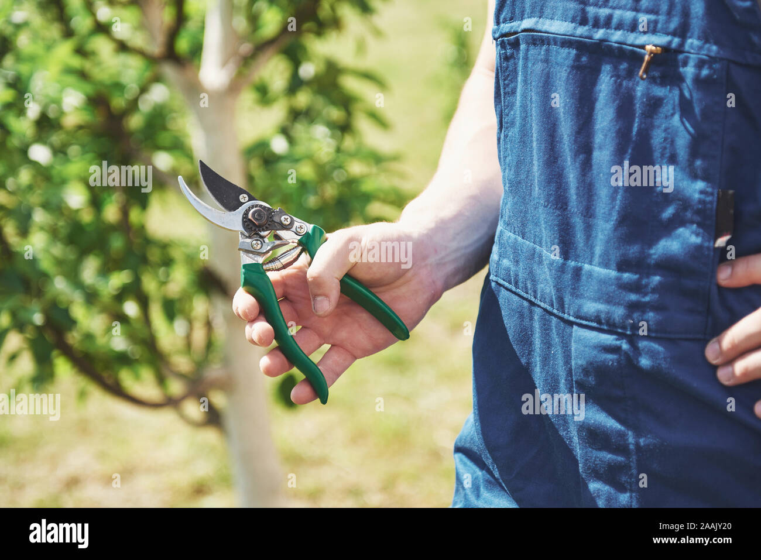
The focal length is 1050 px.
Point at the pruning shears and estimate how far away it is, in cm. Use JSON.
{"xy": [289, 250], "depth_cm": 81.7}
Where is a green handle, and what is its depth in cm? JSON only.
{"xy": [277, 322], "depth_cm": 77.6}
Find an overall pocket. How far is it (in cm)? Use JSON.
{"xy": [609, 180], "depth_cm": 67.6}
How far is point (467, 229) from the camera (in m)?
0.817
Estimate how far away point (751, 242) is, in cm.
64.7
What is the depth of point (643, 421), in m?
0.672
